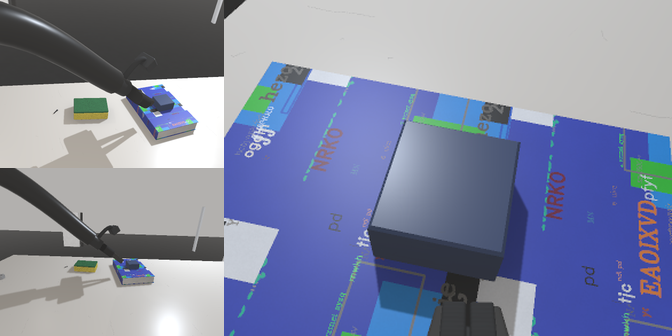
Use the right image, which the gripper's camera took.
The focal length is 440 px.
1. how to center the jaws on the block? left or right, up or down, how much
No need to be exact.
Shift 0.01 m to the left and 0.02 m up.
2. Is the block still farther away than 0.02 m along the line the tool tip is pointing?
yes
